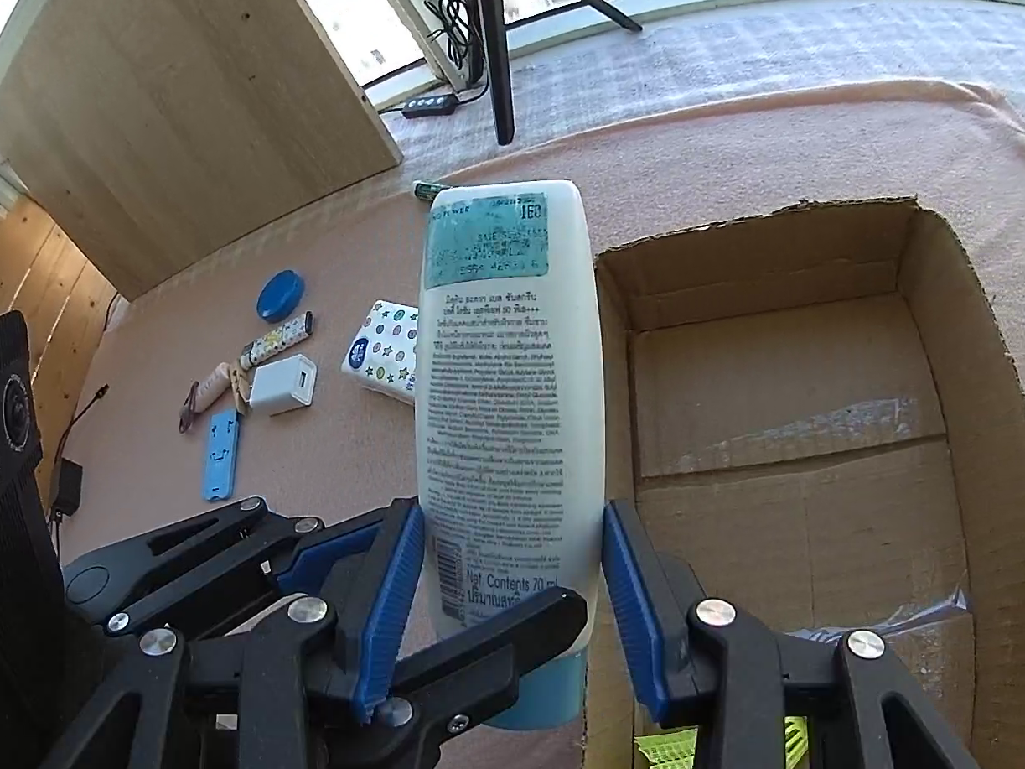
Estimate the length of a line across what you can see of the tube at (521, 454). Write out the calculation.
Physical size ≈ 4.3 cm
Edge pixels: (416, 457), (603, 453)
Size in the image = √((603 - 416)² + (457 - 453)²) = 187 px
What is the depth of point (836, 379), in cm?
21.0
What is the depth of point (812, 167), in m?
0.268
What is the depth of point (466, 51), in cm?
43.1
